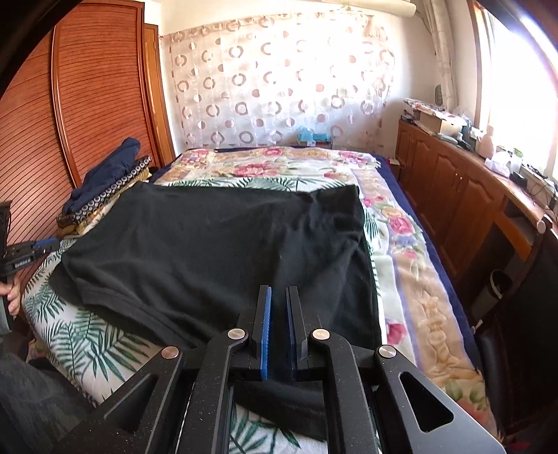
Input: Give the pixel coordinates of the bed. Write "None" for anything that's not in the picture.
Output: column 412, row 265
Input: I'd like the distance from the camera to the point at column 425, row 328. I need it in metres.
Output: Somewhere near 0.404 metres.
